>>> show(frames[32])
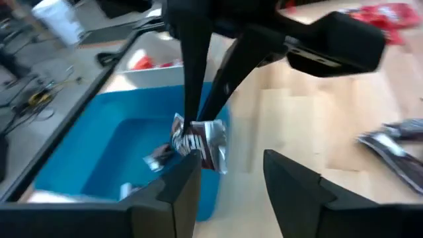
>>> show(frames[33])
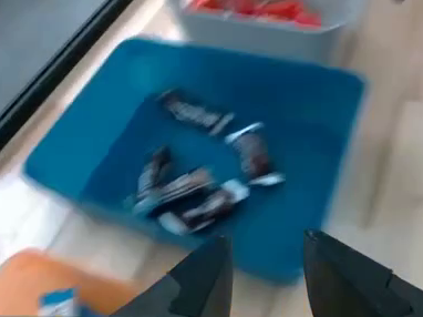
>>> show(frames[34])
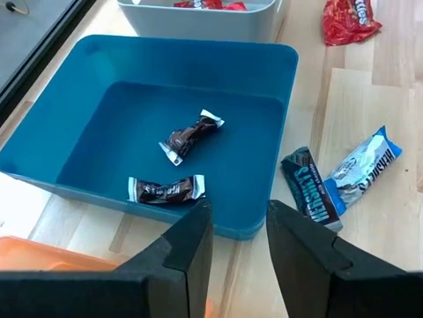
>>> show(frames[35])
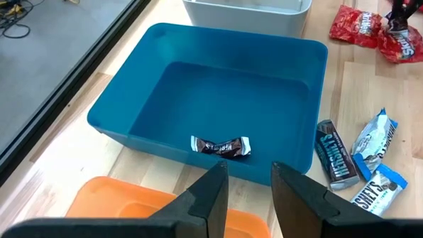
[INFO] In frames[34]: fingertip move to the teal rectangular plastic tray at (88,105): Left: 168 millimeters, up: 0 millimeters, forward: 261 millimeters.
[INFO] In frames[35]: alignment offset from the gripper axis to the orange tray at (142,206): Left: 114 millimeters, down: 122 millimeters.
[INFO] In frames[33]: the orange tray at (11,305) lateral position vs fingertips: Left: 176 millimeters.
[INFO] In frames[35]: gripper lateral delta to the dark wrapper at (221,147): Left: 21 millimeters.
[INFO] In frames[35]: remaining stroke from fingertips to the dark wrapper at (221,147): 163 millimeters.
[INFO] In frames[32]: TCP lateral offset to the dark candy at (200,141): Left: 18 millimeters.
